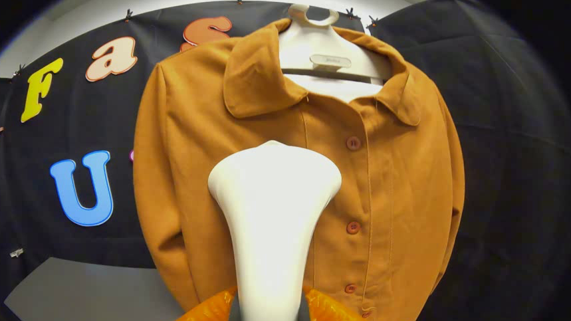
<question>Along the viewing direction, how far away is pixel (165, 76) (centimetres)? Use a full sentence.</question>
<answer>The picture puts pixel (165, 76) at a depth of 19.7 centimetres.</answer>
<question>How far away does pixel (90, 193) sit from the point where this was shot (centimetres)? Use a full sentence.</question>
<answer>Looking through the camera, pixel (90, 193) is about 54.9 centimetres away.</answer>
<question>How far does pixel (390, 180) sit from pixel (244, 110) (centimetres)? Use a full sentence.</question>
<answer>Between pixel (244, 110) and pixel (390, 180), the distance is 17.4 centimetres.</answer>
<question>From the camera, how far is pixel (184, 258) (centimetres)? Use a full sentence.</question>
<answer>Pixel (184, 258) is at a depth of 18.3 centimetres.</answer>
<question>In the actual world, pixel (90, 193) is how far from pixel (340, 88) (centimetres)? Use a full sentence.</question>
<answer>The 3D distance between pixel (90, 193) and pixel (340, 88) comes to 86.1 centimetres.</answer>
<question>Distance of pixel (165, 76) relative to pixel (184, 258) (centimetres)? Use a full sentence.</question>
<answer>Going straight from pixel (184, 258) to pixel (165, 76) covers 22.7 centimetres.</answer>
<question>How far is pixel (340, 88) from where the picture was taken (centimetres)? Use a full sentence.</question>
<answer>From the lens, pixel (340, 88) is about 22.2 centimetres away.</answer>
<question>Looking at this photo, what's the depth of pixel (169, 198) (centimetres)? Use a full sentence.</question>
<answer>In camera coordinates, pixel (169, 198) has a depth of 18.9 centimetres.</answer>
